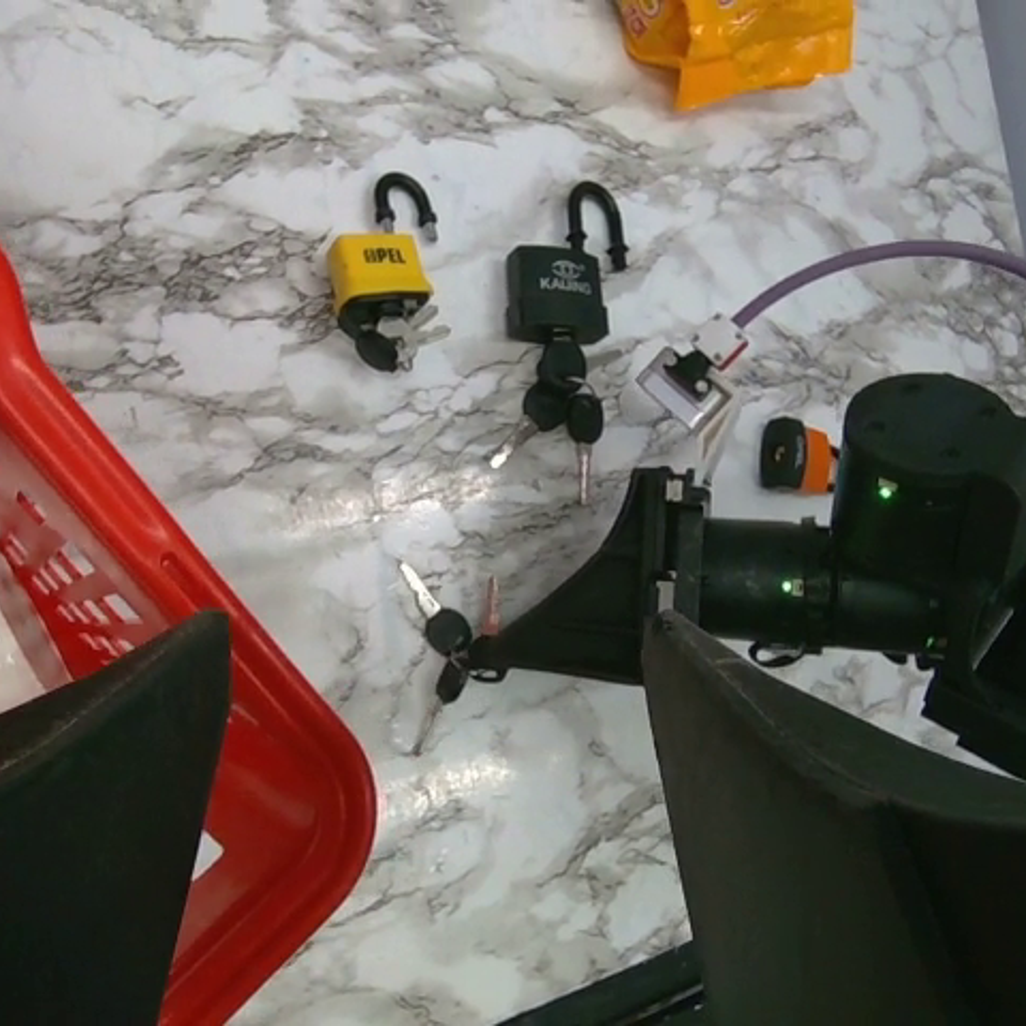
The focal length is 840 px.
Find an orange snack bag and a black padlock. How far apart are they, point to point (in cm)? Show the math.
Orange snack bag: pixel (732, 48), depth ≈ 51.5 cm
Black padlock: pixel (556, 304), depth ≈ 45.9 cm
Offset in the image plane ≈ 21.0 cm
Depth offset = 51.5 − 45.9 = 5.6 cm
Straight-line distance = √(offset in the image plane² + depth offset²) = √(21.0² + 5.6²) = 21.7 cm
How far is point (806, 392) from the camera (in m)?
0.567
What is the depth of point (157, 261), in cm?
40.0
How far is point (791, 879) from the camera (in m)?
0.080
